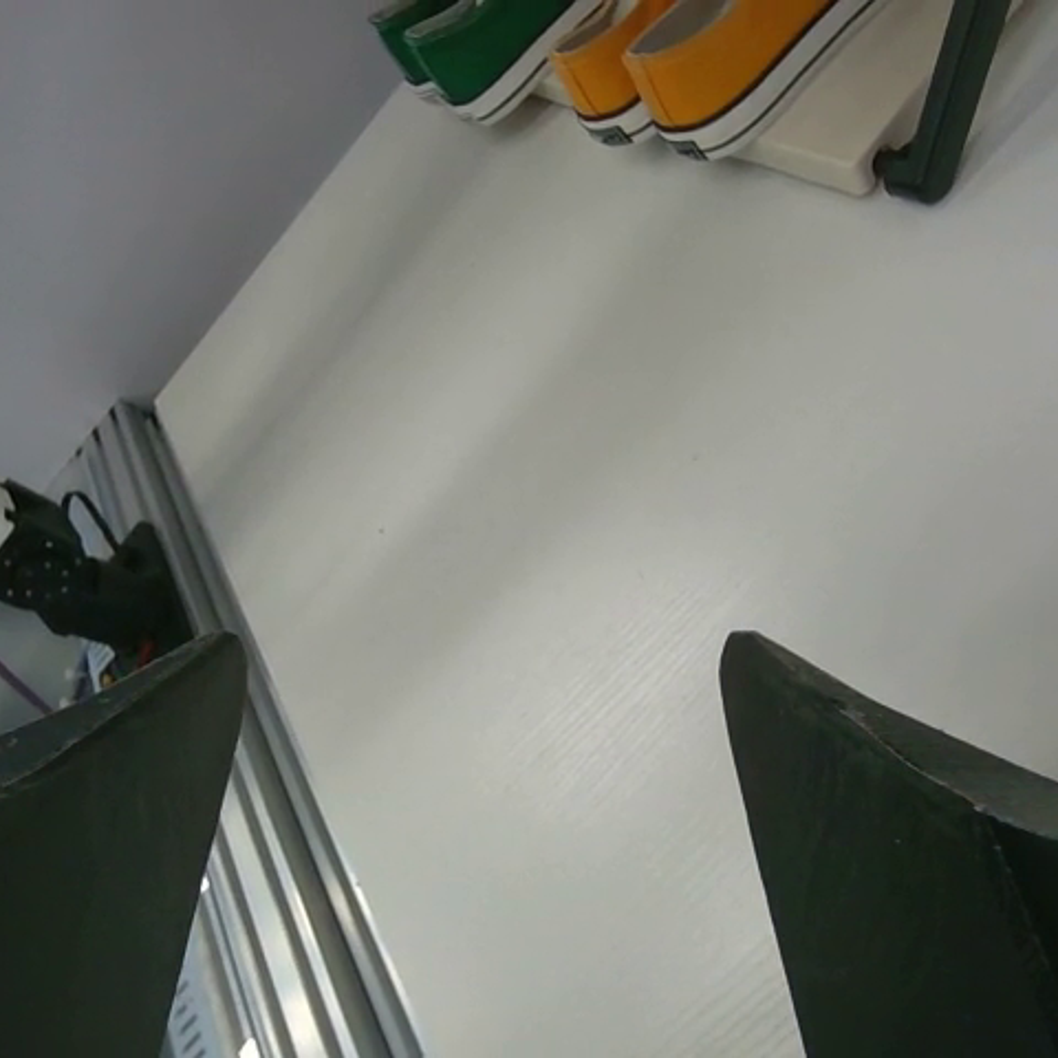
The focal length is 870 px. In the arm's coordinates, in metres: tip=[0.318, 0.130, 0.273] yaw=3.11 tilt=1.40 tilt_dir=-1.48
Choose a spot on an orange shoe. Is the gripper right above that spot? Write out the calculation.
Orange shoe: pixel (715, 67)
Going straight down, the gripper lands at: (858, 841)
Error right in the picture ≈ 0.016 m, ignoring height (the point only appears left of the landing spot because of the viewpoint)
Error up in the picture ≈ 0.366 m
Picture right, in the arm's axes = (cos(yaw), sin(yaw)) = (cos(3.11), sin(3.11)) = (-1.000, 0.032)
Picture up, in the arm's axes = (-sin(yaw), cos(yaw)) = (-0.032, -1.000)
Move = error right × picture right + error up × picture up = 0.016 × (-1.000, 0.032) + 0.366 × (-0.032, -1.000) = (-0.028, -0.365) m
New position = tip + move = (0.318, 0.130) + (-0.028, -0.365) = (0.290, -0.235) m
Length of the move = √((-0.028)² + (-0.365)²) = 0.366 m
Lined up (within 0.02 m)? 0.366 ≥ 0.02, so no
